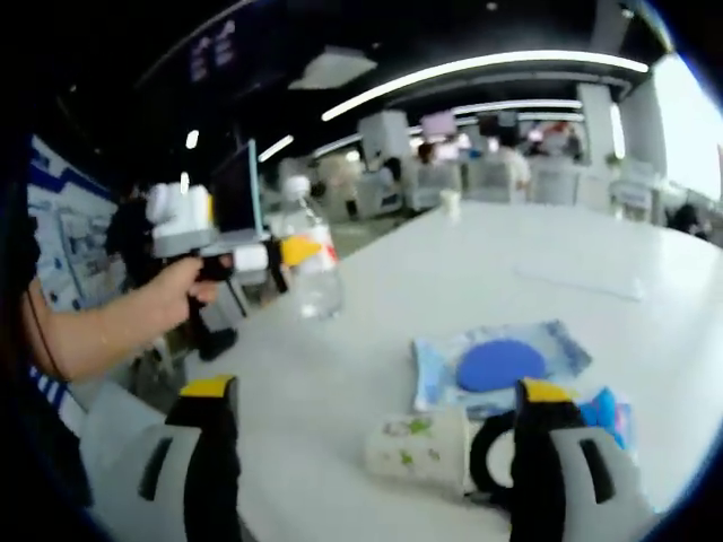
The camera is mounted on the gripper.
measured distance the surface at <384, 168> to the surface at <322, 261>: 117 inches
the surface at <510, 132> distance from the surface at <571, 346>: 127 inches
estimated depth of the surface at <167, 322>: 7 inches
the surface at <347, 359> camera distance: 13 inches
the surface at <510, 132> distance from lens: 91 inches
